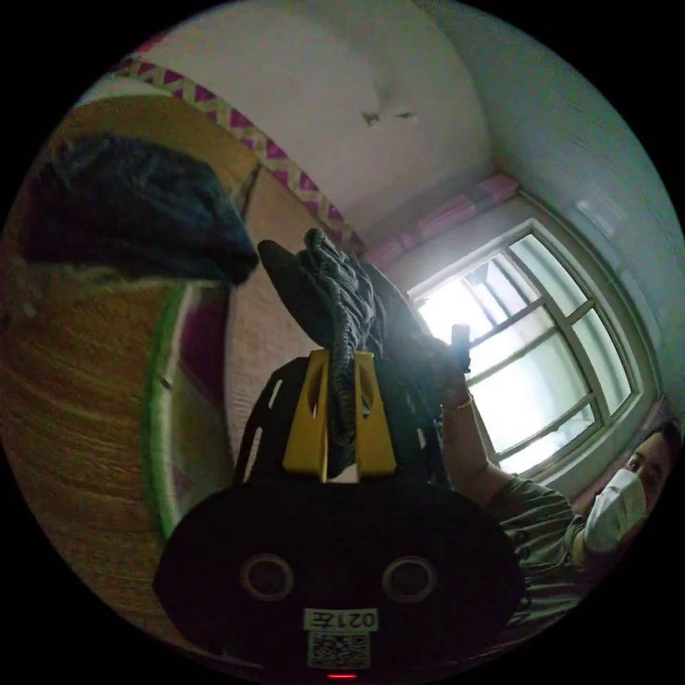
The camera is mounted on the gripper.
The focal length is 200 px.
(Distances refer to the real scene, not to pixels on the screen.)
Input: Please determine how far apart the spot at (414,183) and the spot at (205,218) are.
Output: 2.29 m
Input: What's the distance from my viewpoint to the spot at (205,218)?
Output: 0.27 m
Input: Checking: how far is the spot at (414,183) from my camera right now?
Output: 1.66 m
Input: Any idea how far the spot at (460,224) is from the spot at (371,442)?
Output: 2.58 m
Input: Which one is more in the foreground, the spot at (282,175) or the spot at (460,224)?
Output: The spot at (282,175)
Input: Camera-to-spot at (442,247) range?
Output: 1.89 m
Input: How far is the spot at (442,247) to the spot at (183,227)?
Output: 2.30 m
